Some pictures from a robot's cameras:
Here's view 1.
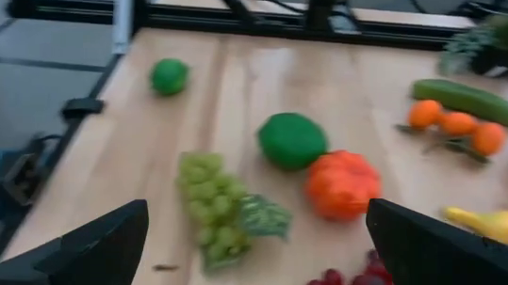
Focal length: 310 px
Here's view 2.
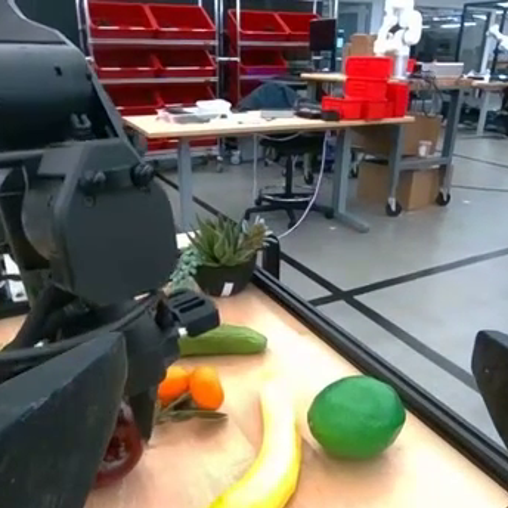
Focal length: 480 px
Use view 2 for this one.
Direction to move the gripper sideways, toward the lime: right.
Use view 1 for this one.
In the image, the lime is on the left.
